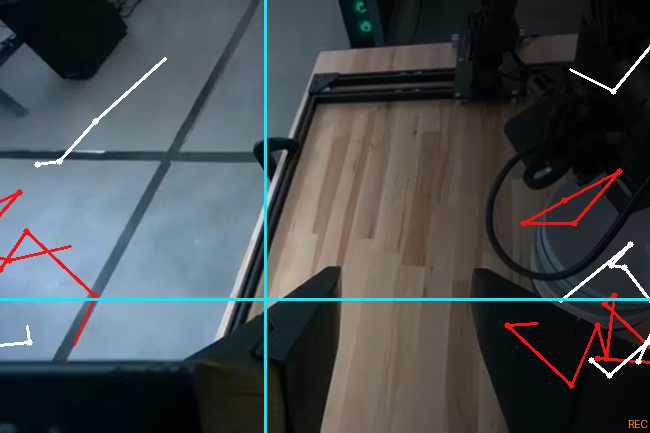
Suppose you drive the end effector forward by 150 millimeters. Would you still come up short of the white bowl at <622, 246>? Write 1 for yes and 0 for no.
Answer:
1
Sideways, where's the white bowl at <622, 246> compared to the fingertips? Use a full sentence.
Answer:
To line the gripper up with the white bowl at <622, 246>, it needs to move 275 millimeters to the right.
